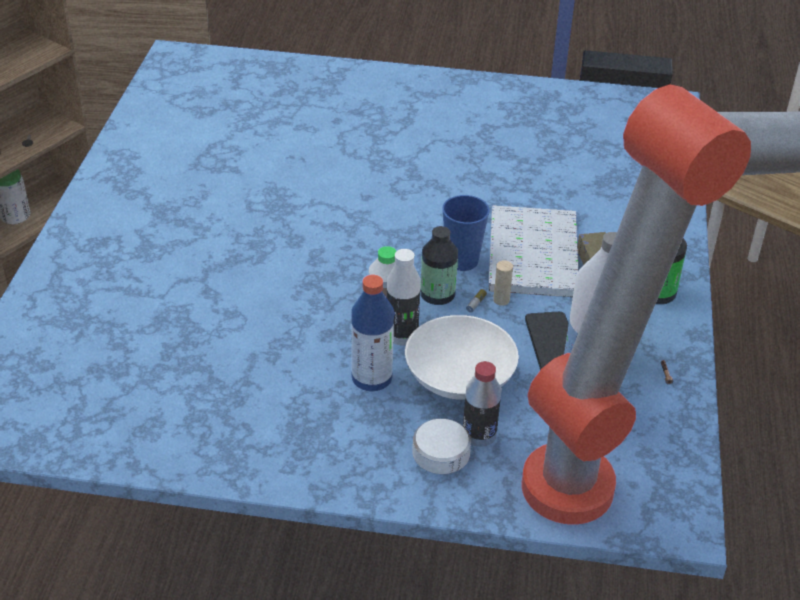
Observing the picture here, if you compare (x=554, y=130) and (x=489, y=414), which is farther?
(x=554, y=130)

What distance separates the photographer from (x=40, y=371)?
195.0 cm

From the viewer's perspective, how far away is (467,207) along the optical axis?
214.4 cm

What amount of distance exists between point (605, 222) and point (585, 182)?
0.412ft

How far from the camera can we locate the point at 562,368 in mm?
1663

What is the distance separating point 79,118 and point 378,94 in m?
0.95

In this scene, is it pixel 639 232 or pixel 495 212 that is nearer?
pixel 639 232

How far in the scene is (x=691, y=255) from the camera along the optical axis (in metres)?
2.20

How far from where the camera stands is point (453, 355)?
1.99 metres

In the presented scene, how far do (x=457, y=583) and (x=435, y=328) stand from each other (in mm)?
884

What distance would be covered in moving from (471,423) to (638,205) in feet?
1.59

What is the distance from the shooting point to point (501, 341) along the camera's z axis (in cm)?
197.4

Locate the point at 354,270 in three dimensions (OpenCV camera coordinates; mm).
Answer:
(-79, -51, 2152)

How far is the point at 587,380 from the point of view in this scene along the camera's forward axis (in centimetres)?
161.0

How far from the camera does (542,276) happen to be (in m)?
2.12

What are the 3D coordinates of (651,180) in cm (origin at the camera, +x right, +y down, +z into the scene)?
(29.5, -14.0, 145.9)

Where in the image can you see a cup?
(466,227)

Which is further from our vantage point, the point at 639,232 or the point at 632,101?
the point at 632,101
